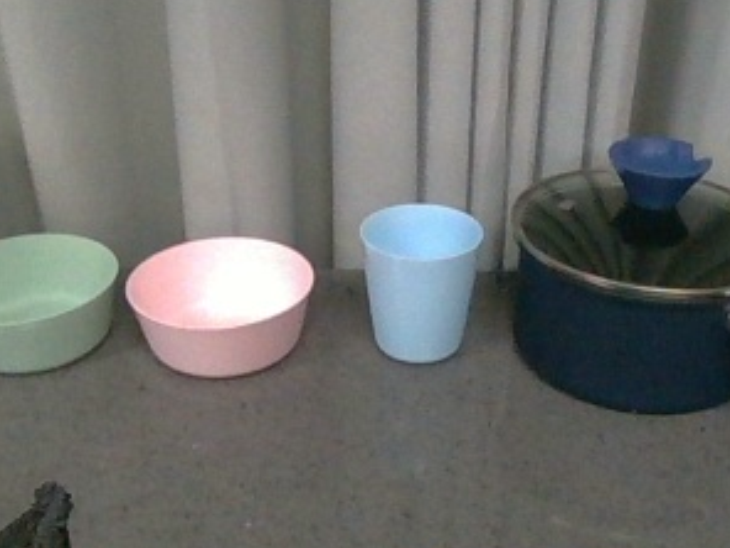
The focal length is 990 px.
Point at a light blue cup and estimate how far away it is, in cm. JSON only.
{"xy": [408, 332], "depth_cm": 60.5}
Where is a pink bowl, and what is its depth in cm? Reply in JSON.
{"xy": [218, 302], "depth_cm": 65.8}
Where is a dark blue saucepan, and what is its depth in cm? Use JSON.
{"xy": [649, 312], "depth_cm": 53.5}
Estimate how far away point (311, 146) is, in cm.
71.5
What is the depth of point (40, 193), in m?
0.69
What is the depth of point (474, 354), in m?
0.63
